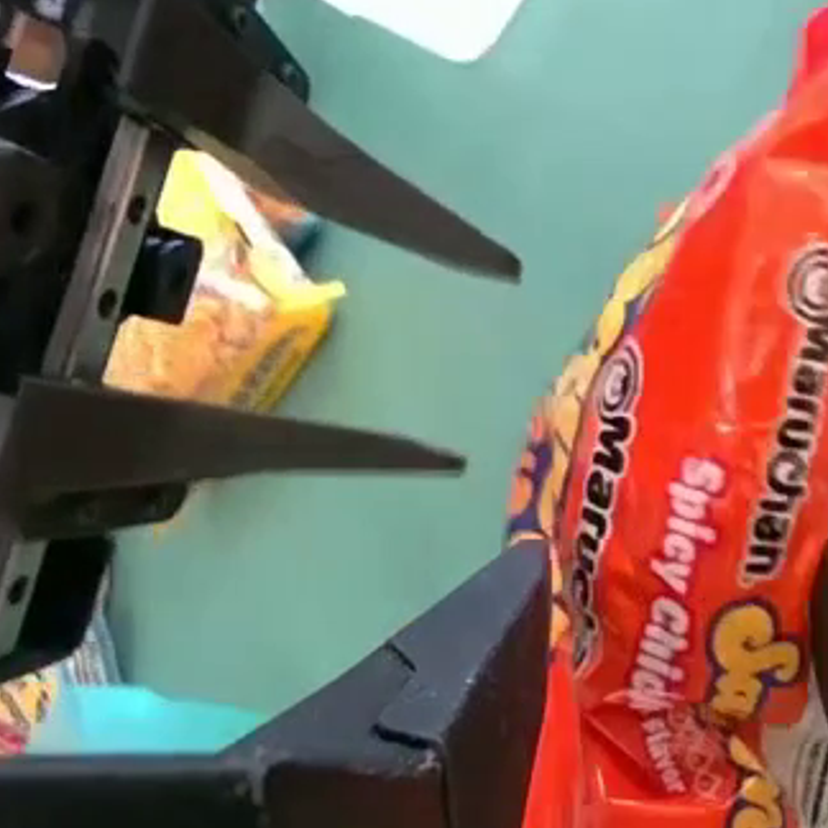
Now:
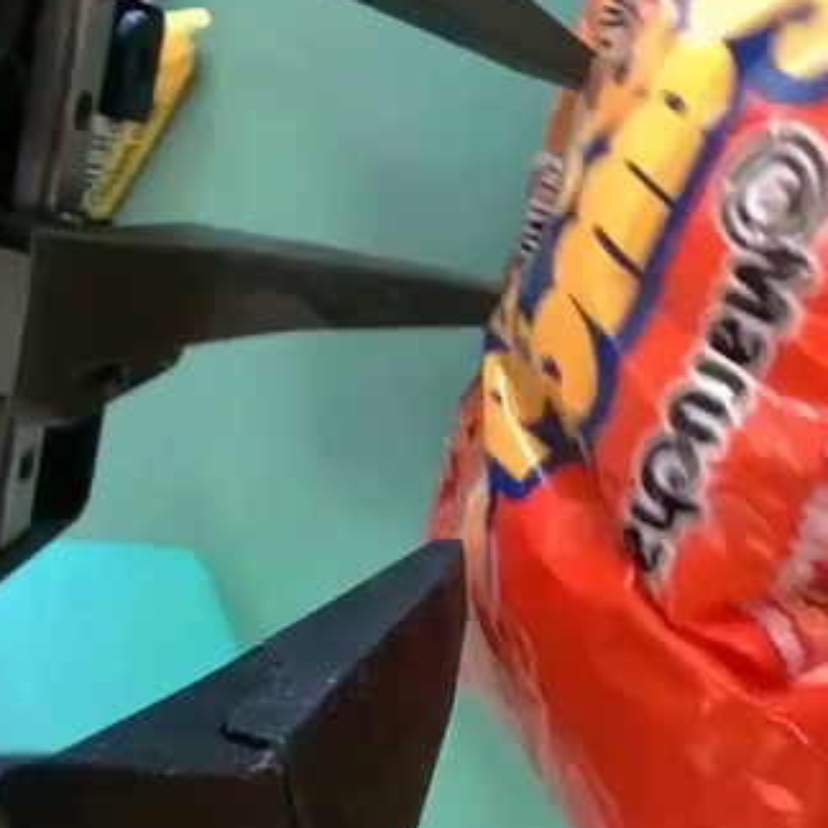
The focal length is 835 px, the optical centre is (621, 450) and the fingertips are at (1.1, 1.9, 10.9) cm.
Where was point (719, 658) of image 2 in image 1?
[611, 757]
